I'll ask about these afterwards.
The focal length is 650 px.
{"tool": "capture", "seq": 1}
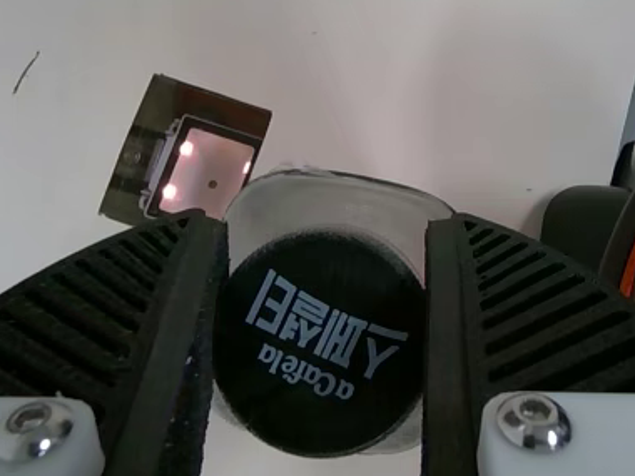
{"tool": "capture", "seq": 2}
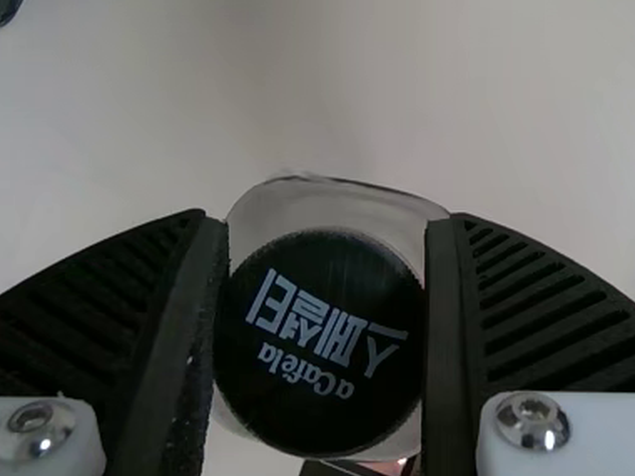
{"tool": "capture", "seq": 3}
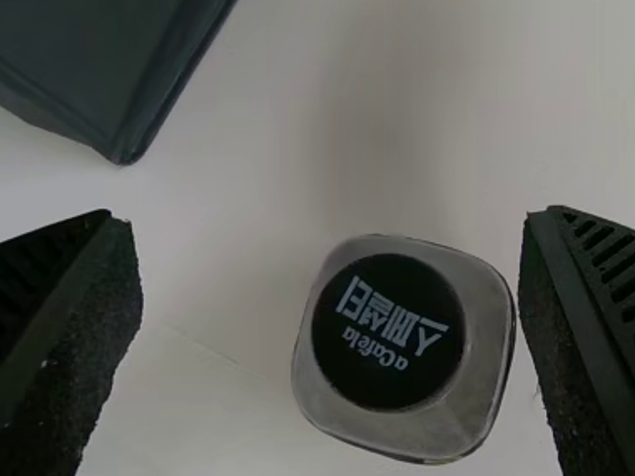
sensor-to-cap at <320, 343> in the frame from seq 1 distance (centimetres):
12
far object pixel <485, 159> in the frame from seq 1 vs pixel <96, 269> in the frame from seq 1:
pixel <485, 159> in the frame from seq 1
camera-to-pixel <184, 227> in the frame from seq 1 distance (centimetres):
12
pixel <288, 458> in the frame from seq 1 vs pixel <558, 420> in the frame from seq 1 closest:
pixel <558, 420> in the frame from seq 1
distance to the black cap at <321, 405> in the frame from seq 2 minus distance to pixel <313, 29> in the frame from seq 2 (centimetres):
-23
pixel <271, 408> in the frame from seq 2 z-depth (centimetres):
12
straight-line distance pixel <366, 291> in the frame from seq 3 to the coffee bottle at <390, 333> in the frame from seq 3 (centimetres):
1
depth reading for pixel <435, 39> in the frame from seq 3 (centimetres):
34
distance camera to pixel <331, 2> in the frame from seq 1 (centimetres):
31
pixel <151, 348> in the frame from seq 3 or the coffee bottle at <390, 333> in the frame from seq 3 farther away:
pixel <151, 348> in the frame from seq 3
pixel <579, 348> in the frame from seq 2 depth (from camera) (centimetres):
9
